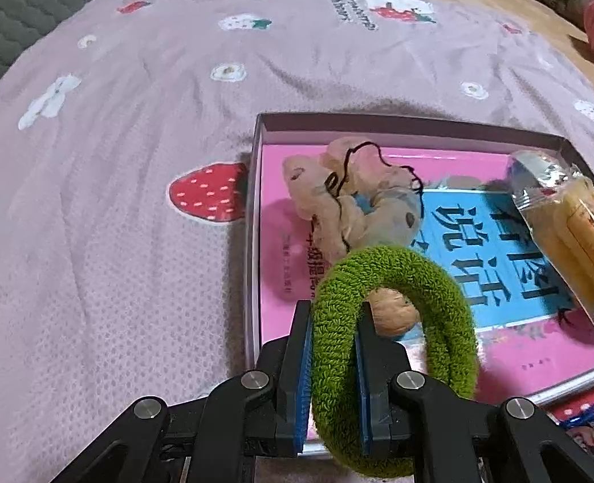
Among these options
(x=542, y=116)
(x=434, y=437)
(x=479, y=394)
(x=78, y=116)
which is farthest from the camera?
(x=542, y=116)

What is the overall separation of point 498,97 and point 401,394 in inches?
15.19

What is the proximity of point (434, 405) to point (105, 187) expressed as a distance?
0.25m

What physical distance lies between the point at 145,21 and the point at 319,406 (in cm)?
53.6

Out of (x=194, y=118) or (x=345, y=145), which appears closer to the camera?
(x=345, y=145)

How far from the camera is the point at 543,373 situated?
17.0 cm

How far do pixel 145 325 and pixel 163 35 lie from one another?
376 mm

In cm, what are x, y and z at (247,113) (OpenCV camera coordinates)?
(-4.4, -11.0, 28.9)

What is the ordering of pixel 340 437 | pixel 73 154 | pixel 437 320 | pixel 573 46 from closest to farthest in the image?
pixel 340 437
pixel 437 320
pixel 73 154
pixel 573 46

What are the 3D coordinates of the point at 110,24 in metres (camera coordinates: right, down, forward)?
(-0.297, -0.320, 0.406)

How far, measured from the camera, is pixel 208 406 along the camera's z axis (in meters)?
0.07

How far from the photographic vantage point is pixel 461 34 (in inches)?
17.78

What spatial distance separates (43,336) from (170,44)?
0.35m

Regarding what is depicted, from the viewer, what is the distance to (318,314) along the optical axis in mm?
109

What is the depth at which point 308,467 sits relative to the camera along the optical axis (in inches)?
5.90

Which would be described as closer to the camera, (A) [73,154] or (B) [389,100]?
(A) [73,154]

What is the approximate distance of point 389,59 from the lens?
36.0 centimetres

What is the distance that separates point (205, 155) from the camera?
0.861 ft

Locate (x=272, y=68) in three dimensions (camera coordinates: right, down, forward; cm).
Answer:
(-2.8, -17.5, 32.8)

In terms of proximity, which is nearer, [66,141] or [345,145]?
[345,145]

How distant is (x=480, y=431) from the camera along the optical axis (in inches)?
2.50

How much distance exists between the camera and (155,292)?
197 millimetres

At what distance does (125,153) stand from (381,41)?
336mm
